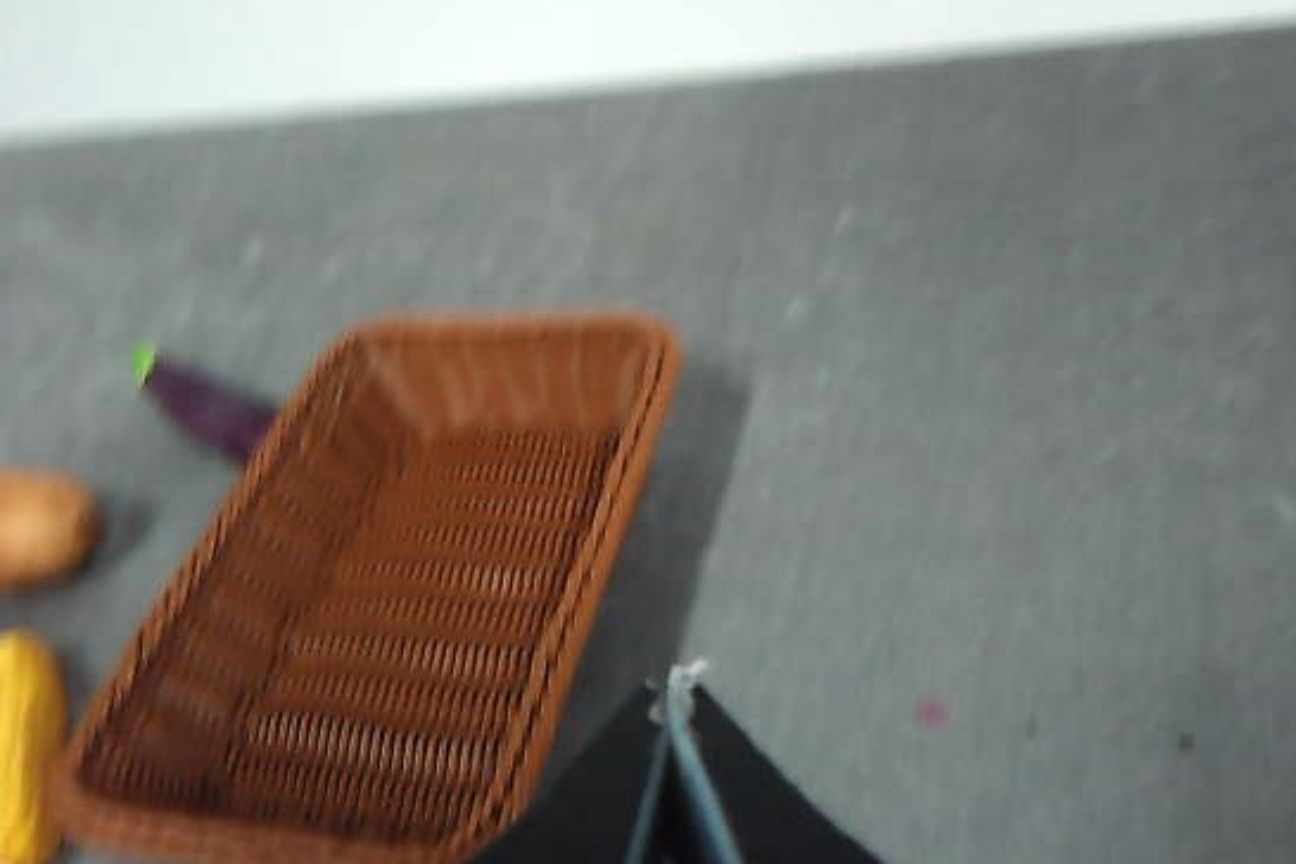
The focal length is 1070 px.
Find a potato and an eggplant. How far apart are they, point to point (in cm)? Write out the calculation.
Potato: pixel (13, 528), depth ~ 52.5 cm
Eggplant: pixel (224, 418), depth ~ 57.1 cm
Difference across the image ~ 10.1 cm
Depth difference = 57.1 - 52.5 = 4.6 cm
Straight-line distance = sqrt(difference across the image**2 + depth difference**2) = sqrt(10.1**2 + 4.6**2) = 11.1 cm
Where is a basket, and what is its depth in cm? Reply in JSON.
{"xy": [328, 706], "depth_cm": 45.8}
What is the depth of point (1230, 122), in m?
0.611
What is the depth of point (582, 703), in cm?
44.3
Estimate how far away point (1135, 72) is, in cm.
66.3
